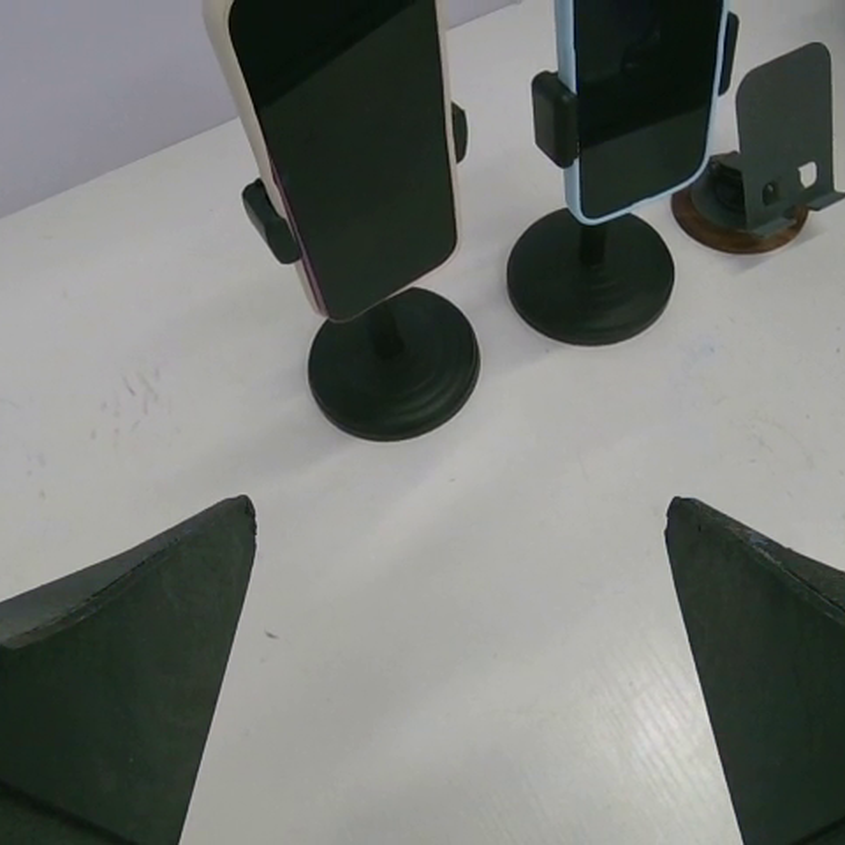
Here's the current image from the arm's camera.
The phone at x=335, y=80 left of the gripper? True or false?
true

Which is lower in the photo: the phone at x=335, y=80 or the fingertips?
The fingertips.

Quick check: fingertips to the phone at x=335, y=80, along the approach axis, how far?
Approx. 14.6 centimetres.

